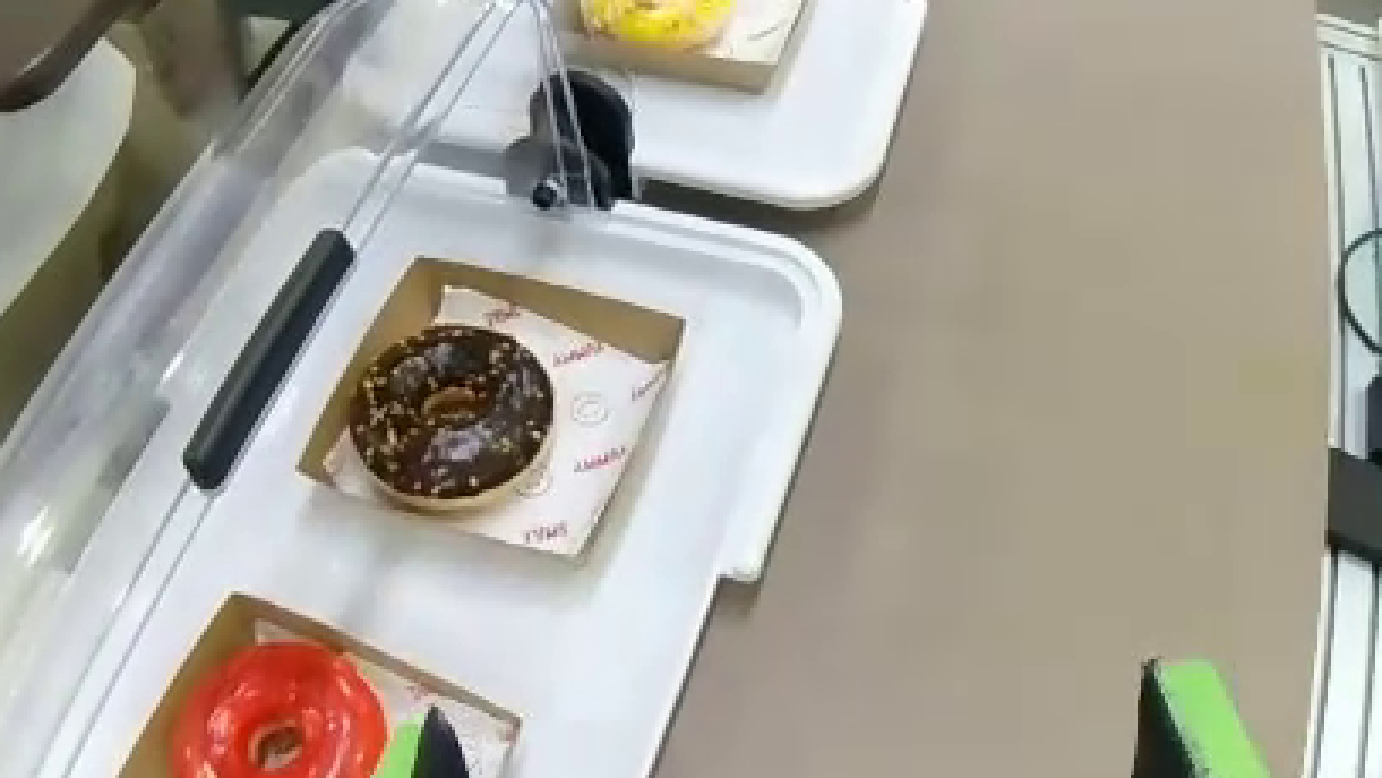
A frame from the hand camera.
Determine the physical width of the chocolate donut at <449, 409>.
About 90 mm

The chocolate donut at <449, 409> and the red donut at <276, 745>: which of them is farther from the lens?
The chocolate donut

